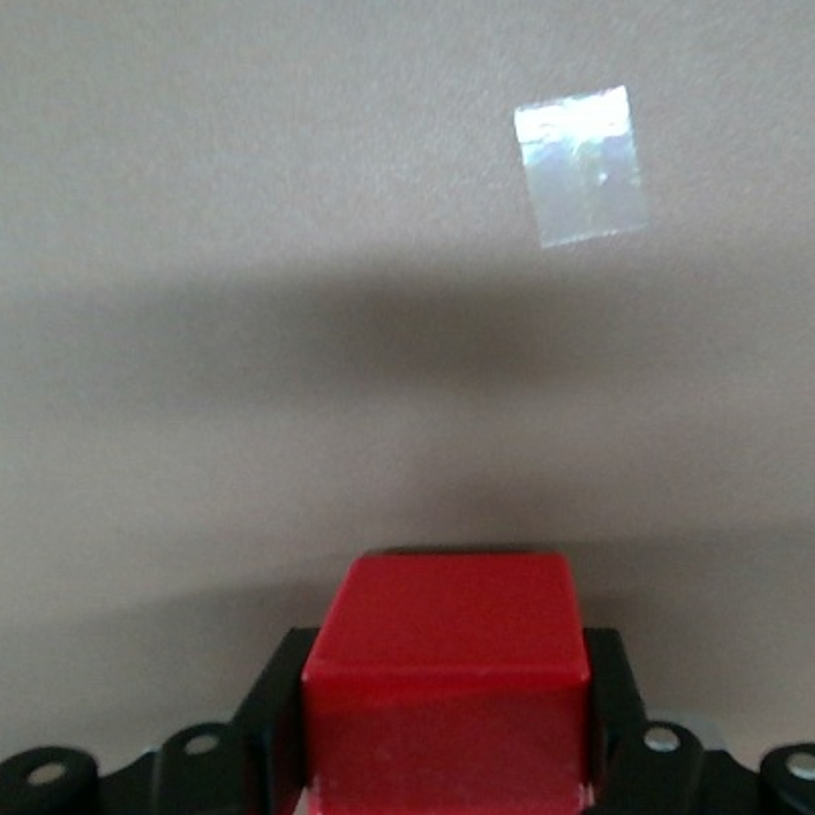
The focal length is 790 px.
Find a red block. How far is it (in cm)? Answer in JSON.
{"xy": [446, 673], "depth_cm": 12.7}
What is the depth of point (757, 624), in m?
0.183
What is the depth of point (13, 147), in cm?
15.9
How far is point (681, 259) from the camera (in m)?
0.167
